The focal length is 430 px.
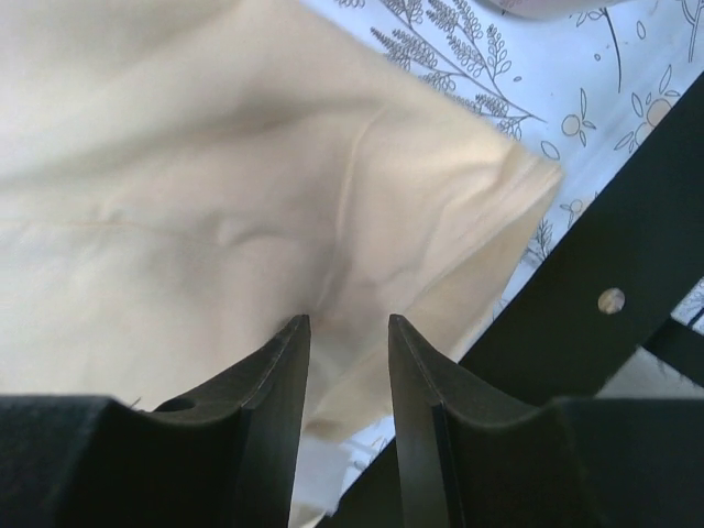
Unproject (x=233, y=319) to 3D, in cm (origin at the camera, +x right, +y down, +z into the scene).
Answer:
(-4.3, 1.8, 15.6)

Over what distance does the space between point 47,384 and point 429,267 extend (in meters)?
0.14

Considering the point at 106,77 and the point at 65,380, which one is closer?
the point at 106,77

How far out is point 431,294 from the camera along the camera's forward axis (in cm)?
16.7

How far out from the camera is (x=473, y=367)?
0.529 ft

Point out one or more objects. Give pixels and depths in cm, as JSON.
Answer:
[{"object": "t-shirt", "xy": [166, 165], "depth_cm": 13.7}]

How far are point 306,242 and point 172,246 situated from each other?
4.5 centimetres

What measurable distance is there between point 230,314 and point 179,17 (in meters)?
0.10

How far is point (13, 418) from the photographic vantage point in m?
0.03

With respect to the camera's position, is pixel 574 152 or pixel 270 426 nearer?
pixel 270 426

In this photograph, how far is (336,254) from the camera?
6.13 inches

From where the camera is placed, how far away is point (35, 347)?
147mm

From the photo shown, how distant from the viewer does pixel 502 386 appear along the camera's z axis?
0.15m

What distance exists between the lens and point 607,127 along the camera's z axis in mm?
174

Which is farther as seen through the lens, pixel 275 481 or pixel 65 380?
pixel 65 380

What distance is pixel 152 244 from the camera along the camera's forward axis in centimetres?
14.3

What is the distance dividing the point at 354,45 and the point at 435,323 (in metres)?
0.10

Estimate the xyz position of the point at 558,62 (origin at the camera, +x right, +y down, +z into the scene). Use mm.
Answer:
(77, -77, 160)
